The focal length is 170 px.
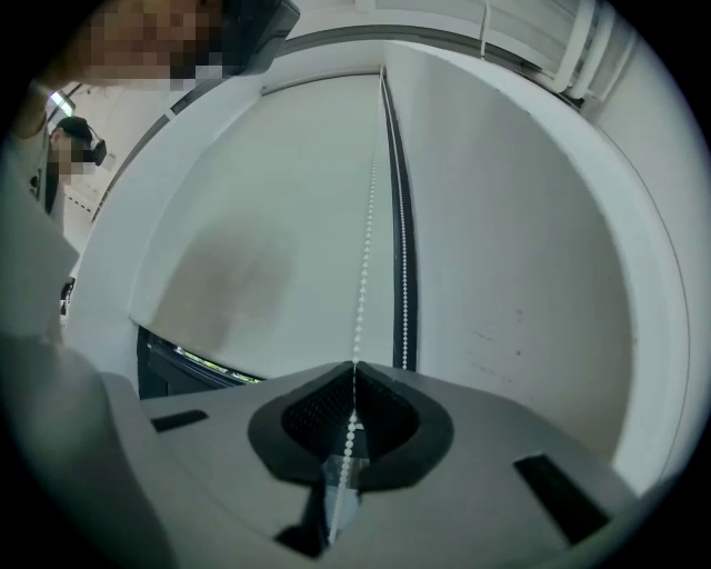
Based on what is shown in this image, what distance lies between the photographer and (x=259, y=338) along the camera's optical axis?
0.231m

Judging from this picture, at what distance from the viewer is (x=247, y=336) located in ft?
0.761

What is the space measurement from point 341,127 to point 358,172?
0.222 meters

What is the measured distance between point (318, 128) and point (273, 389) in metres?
0.589

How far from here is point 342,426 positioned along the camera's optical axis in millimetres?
84

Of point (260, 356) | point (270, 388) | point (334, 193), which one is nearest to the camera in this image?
point (270, 388)

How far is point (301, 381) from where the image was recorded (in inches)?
3.01

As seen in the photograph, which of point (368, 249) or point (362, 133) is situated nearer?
point (368, 249)

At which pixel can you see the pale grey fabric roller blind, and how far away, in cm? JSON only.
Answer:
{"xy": [256, 222], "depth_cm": 29.2}

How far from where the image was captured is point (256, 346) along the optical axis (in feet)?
0.746

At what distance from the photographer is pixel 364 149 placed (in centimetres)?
33.1

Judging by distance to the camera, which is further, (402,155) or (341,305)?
(402,155)

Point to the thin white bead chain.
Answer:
(364,256)

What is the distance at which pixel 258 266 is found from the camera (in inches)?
10.44

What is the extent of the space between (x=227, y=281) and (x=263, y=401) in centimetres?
28.9

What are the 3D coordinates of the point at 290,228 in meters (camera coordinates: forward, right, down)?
(0.281, -0.117, -0.096)

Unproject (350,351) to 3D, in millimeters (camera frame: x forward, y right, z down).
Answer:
(220, -7, 95)

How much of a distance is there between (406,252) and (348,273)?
9.7 cm

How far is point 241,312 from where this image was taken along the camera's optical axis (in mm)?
243
